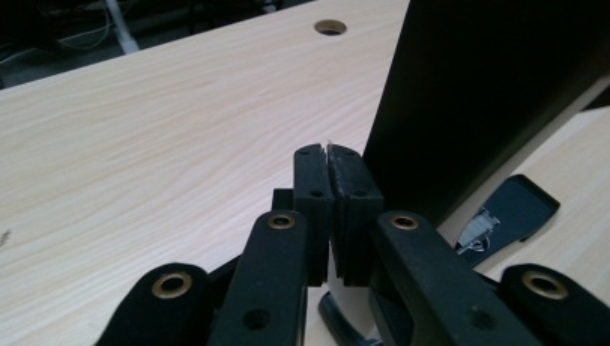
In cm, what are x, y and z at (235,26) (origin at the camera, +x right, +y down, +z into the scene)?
(-10.4, -21.8, 48.4)

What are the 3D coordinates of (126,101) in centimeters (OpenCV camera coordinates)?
(-20.6, -8.3, 37.4)

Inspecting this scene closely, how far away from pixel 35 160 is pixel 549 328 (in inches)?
15.93

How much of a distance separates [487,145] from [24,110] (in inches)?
17.95

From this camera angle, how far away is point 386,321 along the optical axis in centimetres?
7.1

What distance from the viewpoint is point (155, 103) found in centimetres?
37.3

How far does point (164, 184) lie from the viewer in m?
0.304

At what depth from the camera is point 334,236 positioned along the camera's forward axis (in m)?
0.091

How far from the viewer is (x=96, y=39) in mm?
1526

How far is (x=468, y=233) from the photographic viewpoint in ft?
0.778

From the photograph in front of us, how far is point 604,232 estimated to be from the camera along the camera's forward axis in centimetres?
28.9

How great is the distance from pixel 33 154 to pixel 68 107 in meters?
0.070

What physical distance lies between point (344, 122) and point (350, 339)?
22.4cm

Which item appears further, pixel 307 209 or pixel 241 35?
pixel 241 35

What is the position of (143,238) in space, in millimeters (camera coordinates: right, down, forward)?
(-135, 55, 270)

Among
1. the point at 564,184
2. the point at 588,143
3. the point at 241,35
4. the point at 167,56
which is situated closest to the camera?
the point at 564,184

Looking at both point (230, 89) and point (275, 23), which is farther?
point (275, 23)

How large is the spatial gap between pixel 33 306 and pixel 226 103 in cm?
25.2

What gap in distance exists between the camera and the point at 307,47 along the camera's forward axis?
0.457 metres

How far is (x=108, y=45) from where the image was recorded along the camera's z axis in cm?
150.8

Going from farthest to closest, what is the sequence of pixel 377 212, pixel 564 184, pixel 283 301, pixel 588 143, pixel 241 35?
pixel 241 35, pixel 588 143, pixel 564 184, pixel 377 212, pixel 283 301

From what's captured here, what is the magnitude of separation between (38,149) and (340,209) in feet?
1.205

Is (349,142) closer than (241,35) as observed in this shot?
Yes
